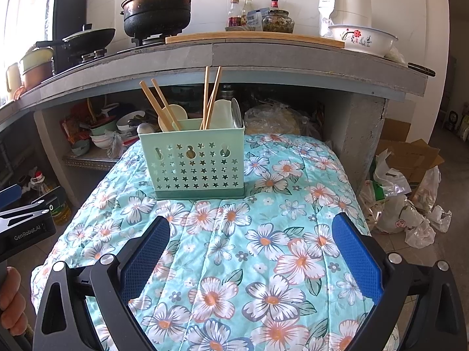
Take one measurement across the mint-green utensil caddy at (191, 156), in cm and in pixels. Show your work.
Actual size ≈ 15.4 cm
Edge pixels: (191, 119), (191, 199)
Apparent size = 199 - 119 = 80 px
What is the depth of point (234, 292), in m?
0.226
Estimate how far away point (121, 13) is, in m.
0.545
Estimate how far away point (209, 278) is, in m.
0.242
